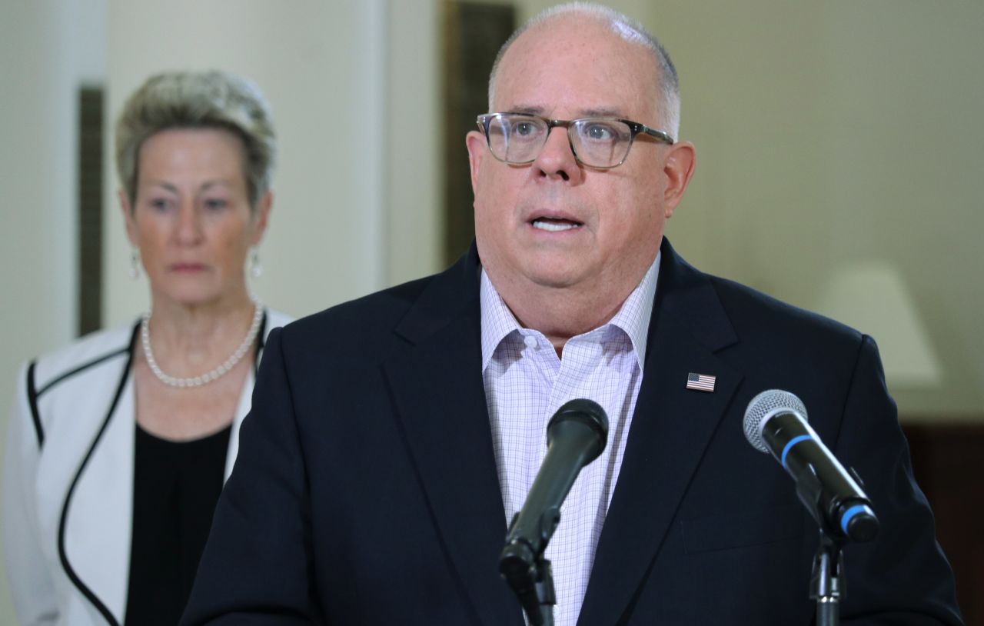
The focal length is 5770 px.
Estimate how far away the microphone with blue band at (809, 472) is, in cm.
444.7
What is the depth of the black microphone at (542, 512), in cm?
442.6
